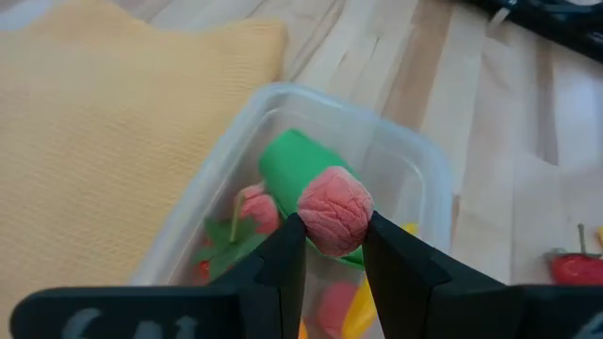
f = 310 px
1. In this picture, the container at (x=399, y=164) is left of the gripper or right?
Right
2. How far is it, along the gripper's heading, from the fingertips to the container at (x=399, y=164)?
0.088 meters
